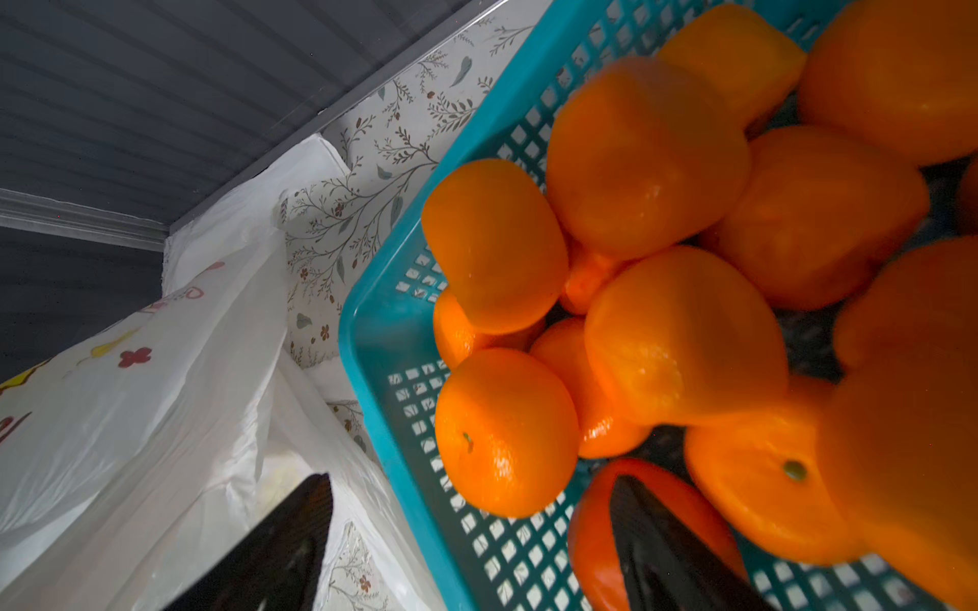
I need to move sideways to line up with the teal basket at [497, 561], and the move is 0.011 m to the right.
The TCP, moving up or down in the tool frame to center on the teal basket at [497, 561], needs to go 0.103 m down.
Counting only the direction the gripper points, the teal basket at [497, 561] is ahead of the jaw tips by 0.039 m.
